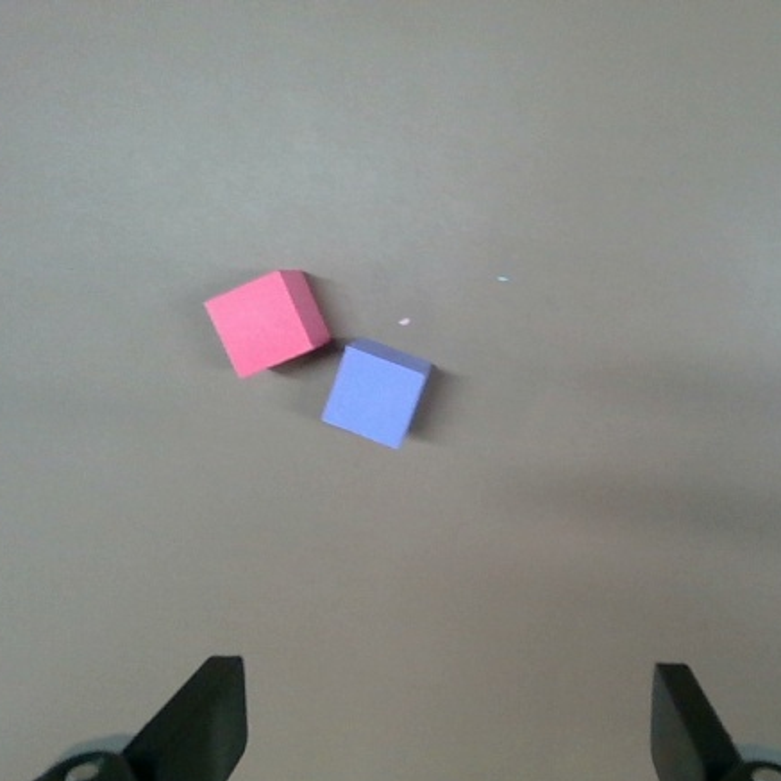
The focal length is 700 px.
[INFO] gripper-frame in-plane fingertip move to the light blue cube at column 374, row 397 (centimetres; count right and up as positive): [-7.6, +6.1]
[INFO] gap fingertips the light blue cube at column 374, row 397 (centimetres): 35.6
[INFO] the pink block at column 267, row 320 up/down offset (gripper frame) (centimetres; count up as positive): +11.5
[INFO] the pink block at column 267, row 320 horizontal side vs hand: left
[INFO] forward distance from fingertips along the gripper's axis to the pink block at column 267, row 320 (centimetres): 33.7
